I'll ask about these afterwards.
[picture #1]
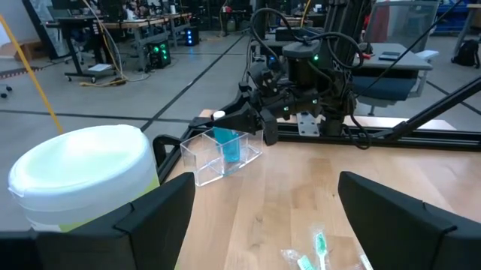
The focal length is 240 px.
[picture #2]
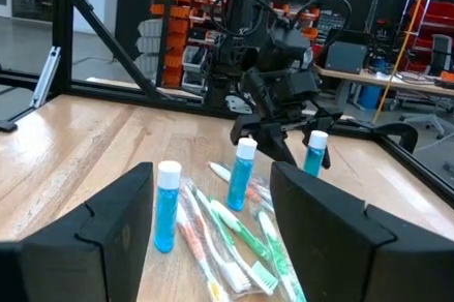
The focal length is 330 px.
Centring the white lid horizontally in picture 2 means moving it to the left.
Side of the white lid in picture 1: left.
